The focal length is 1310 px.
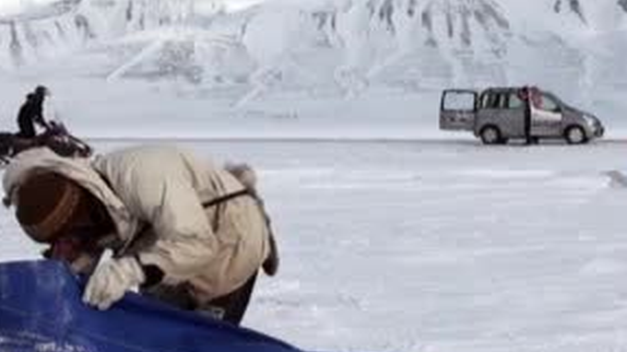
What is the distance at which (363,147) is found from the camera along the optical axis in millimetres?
31281

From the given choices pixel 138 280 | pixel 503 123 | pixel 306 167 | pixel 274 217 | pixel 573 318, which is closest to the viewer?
pixel 138 280

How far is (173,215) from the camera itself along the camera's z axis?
13.0 feet

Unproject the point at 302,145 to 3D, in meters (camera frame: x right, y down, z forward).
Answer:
(-0.27, -0.77, 33.04)

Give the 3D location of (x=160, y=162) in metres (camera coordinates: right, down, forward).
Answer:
(-0.47, -0.04, 4.08)

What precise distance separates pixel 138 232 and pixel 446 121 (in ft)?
96.7

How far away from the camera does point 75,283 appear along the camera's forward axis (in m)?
3.97

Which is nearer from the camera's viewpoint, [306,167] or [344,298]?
[344,298]

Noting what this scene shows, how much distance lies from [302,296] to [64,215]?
16.1 ft

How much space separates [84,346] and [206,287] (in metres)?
0.56

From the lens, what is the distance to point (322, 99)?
8024 centimetres

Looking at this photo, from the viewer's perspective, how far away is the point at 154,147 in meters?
4.20

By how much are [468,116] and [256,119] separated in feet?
124

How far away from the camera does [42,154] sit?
13.4 feet

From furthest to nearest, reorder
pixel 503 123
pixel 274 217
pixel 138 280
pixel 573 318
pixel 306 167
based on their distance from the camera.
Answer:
pixel 503 123 > pixel 306 167 > pixel 274 217 > pixel 573 318 > pixel 138 280

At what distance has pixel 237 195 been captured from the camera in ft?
14.0

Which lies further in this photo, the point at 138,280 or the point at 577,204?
the point at 577,204

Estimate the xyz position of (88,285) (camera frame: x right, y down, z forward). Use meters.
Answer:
(-0.66, 0.32, 3.87)

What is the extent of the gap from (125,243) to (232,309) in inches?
23.5

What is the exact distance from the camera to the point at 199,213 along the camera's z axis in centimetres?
402

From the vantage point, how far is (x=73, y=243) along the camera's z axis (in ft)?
13.7

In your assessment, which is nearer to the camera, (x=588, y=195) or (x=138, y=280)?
(x=138, y=280)

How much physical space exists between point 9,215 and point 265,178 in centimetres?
687
